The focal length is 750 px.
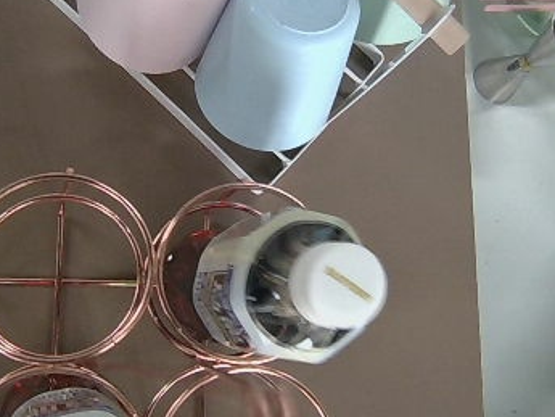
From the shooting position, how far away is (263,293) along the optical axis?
0.979ft

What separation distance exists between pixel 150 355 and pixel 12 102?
175mm

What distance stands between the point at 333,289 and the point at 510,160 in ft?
1.398

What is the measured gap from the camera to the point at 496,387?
617 mm

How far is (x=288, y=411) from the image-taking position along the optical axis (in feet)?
1.528

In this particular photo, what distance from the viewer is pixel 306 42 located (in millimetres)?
334

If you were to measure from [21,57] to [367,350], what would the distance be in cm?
28.6

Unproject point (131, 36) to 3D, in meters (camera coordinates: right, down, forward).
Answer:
(-0.073, -0.086, 0.369)

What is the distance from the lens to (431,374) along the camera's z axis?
0.496m

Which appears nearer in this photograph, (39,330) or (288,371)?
(39,330)

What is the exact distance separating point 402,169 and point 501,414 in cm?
23.5

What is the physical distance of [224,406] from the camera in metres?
0.455

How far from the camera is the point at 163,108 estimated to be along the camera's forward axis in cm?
47.6

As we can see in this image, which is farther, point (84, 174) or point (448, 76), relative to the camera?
point (448, 76)

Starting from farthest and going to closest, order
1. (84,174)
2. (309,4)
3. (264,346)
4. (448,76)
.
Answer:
1. (448,76)
2. (84,174)
3. (309,4)
4. (264,346)

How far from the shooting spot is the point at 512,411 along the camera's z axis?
61.6 centimetres

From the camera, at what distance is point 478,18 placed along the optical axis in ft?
2.145

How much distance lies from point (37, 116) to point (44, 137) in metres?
0.014

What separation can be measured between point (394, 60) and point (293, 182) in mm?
107

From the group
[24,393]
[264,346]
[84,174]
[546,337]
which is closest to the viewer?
[264,346]

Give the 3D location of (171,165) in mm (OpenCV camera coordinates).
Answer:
(-67, -28, 471)

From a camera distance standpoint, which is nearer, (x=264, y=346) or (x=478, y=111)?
(x=264, y=346)

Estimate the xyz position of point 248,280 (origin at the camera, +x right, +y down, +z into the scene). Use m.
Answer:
(-0.012, 0.029, 0.304)
